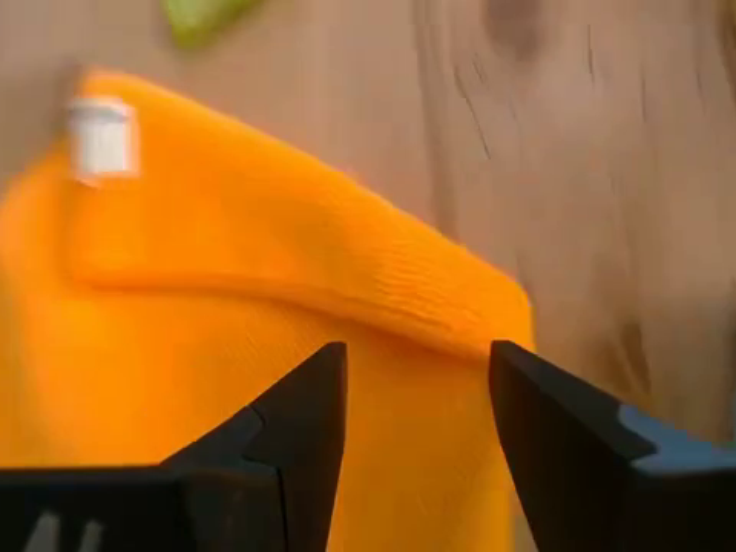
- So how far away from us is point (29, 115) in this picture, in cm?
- 18.8 centimeters
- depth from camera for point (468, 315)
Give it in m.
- 0.128 meters
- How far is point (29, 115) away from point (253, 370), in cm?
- 13.7 centimeters
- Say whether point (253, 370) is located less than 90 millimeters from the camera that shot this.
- No
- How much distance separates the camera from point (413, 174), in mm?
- 147 millimeters
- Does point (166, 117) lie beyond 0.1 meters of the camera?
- Yes
